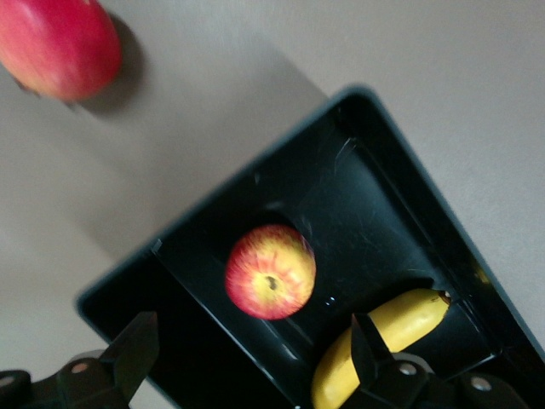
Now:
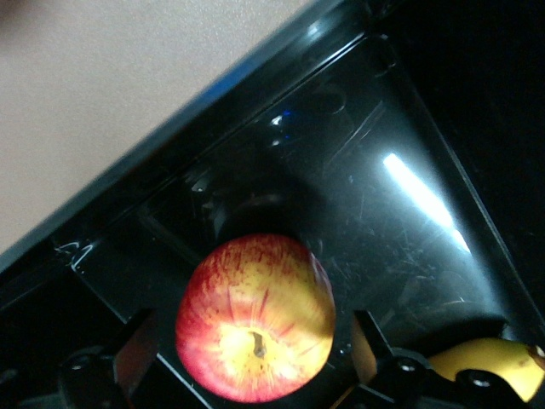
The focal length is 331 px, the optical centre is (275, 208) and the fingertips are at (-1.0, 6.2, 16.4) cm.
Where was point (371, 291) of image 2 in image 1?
[342, 261]
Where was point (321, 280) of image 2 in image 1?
[307, 250]
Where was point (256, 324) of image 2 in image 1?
[271, 271]
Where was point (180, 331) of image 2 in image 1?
[228, 276]
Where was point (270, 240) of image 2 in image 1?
[277, 227]
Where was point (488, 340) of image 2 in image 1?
[418, 290]
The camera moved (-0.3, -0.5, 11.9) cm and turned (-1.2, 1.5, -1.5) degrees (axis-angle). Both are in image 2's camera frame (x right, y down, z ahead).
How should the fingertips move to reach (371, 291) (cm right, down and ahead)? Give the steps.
In image 1: (342, 261)
Lens distortion: small
Without the rotation = (342, 261) rotated by (1.2, -1.5, 1.5) degrees = (332, 255)
Shift in x = 332 - 371 = -39 px
Pixels from centre = 332 - 275 = 57 px
Depth = (focal length * move right - pixels from centre * move ahead) / shift = (331 * (-0.3) - 57 * 11.9) / (-39) = (-99.3 - 678.3) / (-39) = -777.6 / (-39) = 19.9 cm
Right of the camera = (x - centre x) * depth / focal length = (371 - 275) * 19.9 / 331 = 5.8 cm
Down from the camera = (y - centre y) * depth / focal length = (291 - 208) * 19.9 / 331 = 5.0 cm
Offset = (right, down, depth) - fingertips = (5.8, 5.0, 19.9) - (-1.0, 6.2, 16.4) = (6.8, -1.2, 3.5) cm
Between the fingers? no
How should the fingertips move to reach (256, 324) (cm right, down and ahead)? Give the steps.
In image 1: (271, 271)
Lens distortion: small
Without the rotation = (271, 271) rotated by (1.2, -1.5, 1.5) degrees = (261, 264)
Shift in y = 264 - 324 = -60 px
Pixels from centre = 264 - 208 = 56 px
Depth = (focal length * move down - pixels from centre * move ahead) / shift = (331 * (-0.5) - 56 * 11.9) / (-60) = (-165.5 - 666.4) / (-60) = -831.9 / (-60) = 13.9 cm
Right of the camera = (x - centre x) * depth / focal length = (256 - 275) * 13.9 / 331 = -0.8 cm
Down from the camera = (y - centre y) * depth / focal length = (324 - 208) * 13.9 / 331 = 4.9 cm
Offset = (right, down, depth) - fingertips = (-0.8, 4.9, 13.9) - (-1.0, 6.2, 16.4) = (0.2, -1.3, -2.5) cm
Between the fingers? maybe
